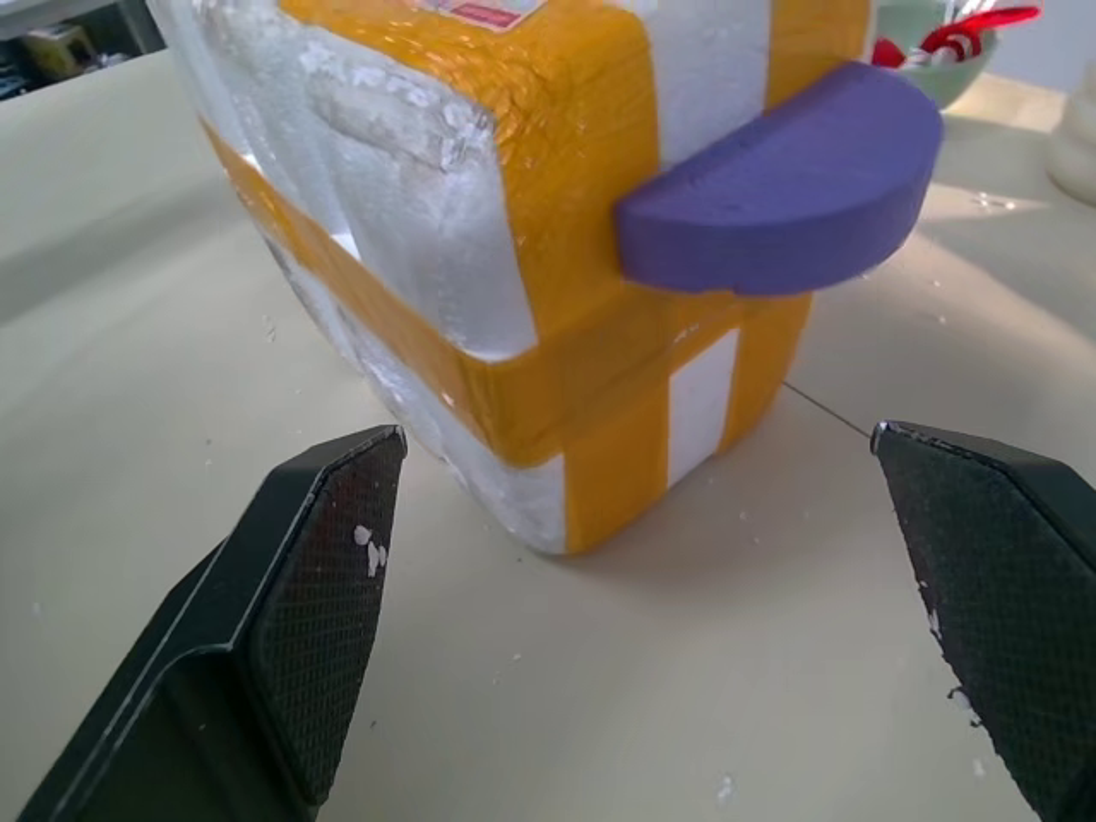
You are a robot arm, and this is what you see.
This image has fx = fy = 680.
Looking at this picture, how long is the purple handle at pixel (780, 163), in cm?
8.5
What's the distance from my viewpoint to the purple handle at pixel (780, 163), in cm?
16.5
